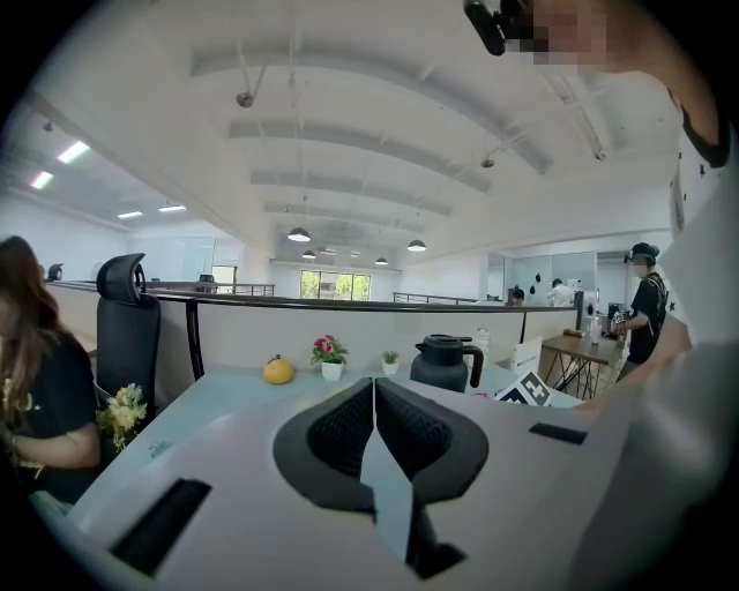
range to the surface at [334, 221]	5.537 m.
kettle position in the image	[448, 364]
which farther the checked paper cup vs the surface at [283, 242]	Not found.
